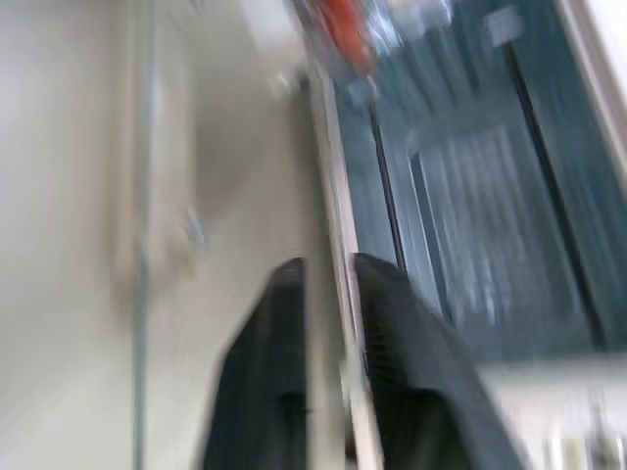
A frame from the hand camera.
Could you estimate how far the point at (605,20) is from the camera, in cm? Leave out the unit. 19.1
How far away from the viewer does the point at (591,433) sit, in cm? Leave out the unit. 17.8
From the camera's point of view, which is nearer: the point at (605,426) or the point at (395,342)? point at (395,342)
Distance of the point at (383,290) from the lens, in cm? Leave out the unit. 7.6
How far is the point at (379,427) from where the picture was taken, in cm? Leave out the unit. 7.0
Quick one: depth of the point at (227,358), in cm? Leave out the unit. 6.9
